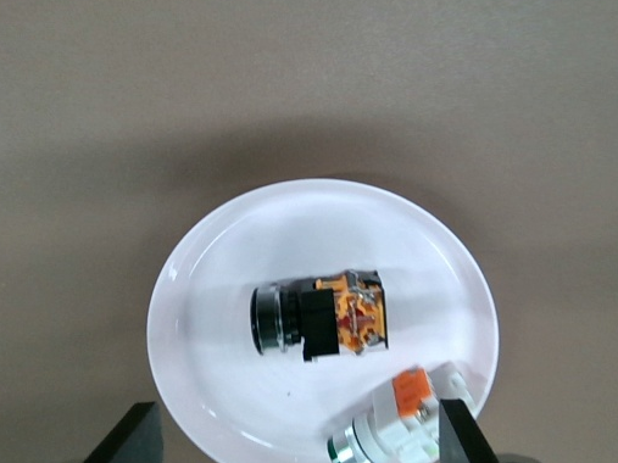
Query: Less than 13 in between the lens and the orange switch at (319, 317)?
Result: yes
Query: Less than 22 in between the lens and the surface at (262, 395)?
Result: yes
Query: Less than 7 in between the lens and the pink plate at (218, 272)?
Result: no
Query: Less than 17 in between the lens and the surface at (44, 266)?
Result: yes
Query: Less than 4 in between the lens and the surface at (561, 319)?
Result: no
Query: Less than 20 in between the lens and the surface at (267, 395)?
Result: yes
